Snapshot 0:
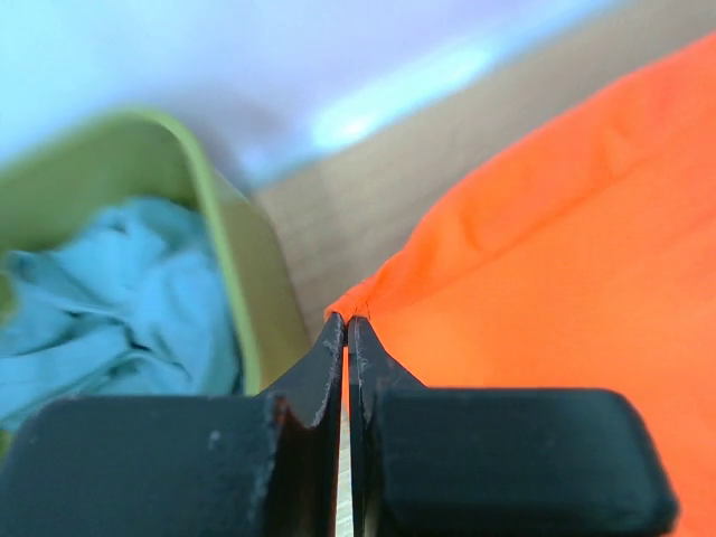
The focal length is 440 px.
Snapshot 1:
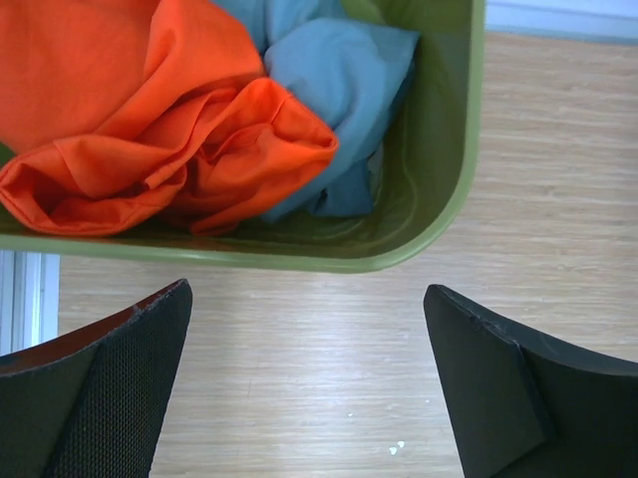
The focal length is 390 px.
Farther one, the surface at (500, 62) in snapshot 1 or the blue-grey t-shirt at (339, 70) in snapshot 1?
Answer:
surface at (500, 62) in snapshot 1
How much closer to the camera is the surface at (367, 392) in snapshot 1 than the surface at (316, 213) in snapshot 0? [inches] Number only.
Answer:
2.9
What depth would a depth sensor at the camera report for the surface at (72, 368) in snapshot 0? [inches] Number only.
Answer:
15.6
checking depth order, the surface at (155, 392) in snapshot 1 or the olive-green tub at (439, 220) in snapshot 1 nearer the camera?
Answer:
surface at (155, 392) in snapshot 1
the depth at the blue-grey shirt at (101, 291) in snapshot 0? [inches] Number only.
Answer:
16.2
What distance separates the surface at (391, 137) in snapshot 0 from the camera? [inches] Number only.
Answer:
18.6
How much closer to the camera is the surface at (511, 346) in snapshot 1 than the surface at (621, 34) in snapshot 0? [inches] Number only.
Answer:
14.4
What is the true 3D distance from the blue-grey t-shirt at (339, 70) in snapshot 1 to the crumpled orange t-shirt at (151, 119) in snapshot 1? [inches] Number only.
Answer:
5.3
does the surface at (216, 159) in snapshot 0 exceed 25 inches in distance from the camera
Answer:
No
